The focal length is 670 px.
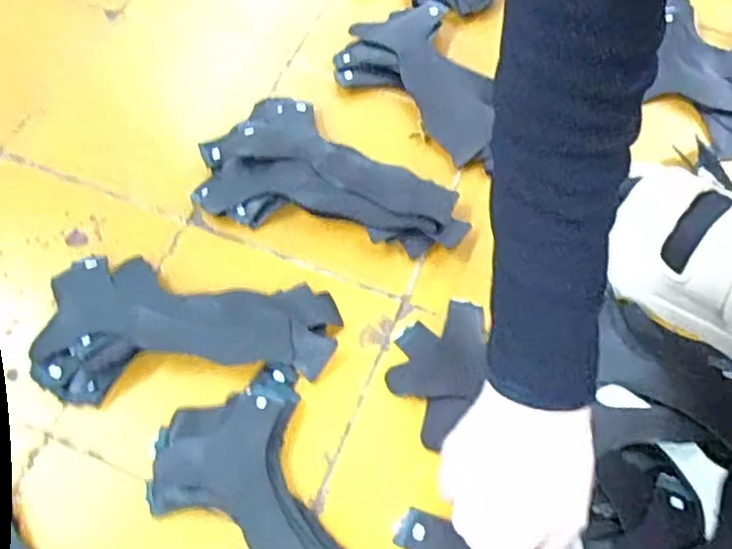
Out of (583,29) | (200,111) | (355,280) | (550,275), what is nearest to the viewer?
(583,29)

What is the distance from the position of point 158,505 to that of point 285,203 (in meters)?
0.254

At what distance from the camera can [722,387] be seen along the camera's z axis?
19.31 inches

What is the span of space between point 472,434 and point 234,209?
292mm

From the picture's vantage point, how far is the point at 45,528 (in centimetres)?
45.4

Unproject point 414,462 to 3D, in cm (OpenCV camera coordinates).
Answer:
(3.4, 13.3, 47.6)

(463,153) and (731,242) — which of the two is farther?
(463,153)

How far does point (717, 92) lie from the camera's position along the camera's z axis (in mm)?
618

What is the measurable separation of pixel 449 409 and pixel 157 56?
1.590 ft

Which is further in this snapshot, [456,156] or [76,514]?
[456,156]

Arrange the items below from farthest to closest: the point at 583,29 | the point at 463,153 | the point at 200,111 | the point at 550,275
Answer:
the point at 200,111 → the point at 463,153 → the point at 550,275 → the point at 583,29

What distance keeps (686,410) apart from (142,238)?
1.443 feet

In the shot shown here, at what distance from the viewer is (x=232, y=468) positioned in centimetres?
46.3

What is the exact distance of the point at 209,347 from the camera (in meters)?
0.501

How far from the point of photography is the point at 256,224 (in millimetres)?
567

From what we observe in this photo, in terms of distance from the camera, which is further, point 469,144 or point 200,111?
point 200,111

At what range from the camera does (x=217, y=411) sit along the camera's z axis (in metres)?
0.482

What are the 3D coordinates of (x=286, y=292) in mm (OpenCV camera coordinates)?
(-63, 14, 530)

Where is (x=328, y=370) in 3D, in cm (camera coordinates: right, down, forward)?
(-2.9, 7.2, 50.7)

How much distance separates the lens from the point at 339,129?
2.004 ft

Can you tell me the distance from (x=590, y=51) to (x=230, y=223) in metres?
0.365

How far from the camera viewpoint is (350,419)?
48.8 centimetres

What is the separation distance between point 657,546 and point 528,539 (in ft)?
0.408
